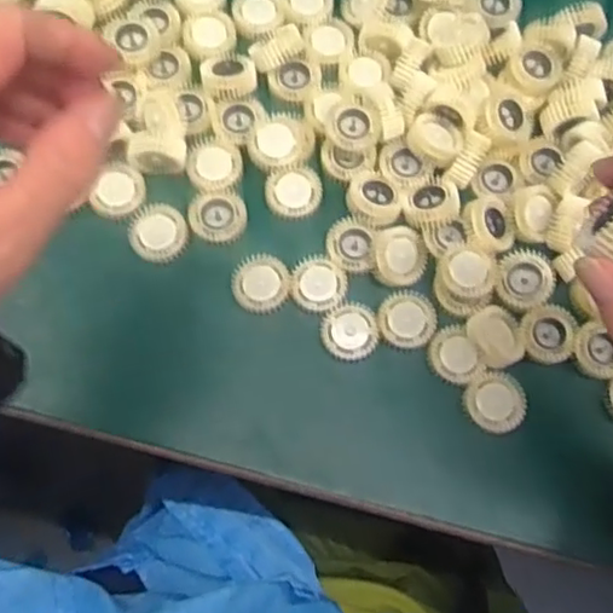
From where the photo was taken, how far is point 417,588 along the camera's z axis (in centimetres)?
50.6

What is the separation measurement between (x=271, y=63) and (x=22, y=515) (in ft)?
2.676

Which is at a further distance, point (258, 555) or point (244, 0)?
point (258, 555)

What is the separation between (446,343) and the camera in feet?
1.290

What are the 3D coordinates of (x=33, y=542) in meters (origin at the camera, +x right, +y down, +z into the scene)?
(-0.371, 0.320, 1.023)

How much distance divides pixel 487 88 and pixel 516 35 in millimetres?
35

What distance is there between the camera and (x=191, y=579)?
0.482m

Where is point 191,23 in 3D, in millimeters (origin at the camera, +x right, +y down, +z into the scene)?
(-67, -166, 429)

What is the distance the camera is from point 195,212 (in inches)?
15.77

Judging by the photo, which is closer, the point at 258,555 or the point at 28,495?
the point at 258,555

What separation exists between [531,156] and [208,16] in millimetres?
207

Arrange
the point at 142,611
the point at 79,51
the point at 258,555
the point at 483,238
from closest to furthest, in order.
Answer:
the point at 79,51, the point at 142,611, the point at 483,238, the point at 258,555

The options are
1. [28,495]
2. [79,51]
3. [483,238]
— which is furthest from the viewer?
[28,495]

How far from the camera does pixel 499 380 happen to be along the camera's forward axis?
38.9 centimetres

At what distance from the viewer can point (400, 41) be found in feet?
1.373

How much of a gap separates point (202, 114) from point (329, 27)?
0.094 metres

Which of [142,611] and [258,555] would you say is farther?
[258,555]

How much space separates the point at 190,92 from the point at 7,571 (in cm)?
25.9

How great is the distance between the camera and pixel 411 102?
41.6cm

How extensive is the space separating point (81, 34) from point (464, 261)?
0.234 meters

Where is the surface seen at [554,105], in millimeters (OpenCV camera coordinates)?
(145, -118, 427)

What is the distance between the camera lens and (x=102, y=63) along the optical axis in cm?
23.9

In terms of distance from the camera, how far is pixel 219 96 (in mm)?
419
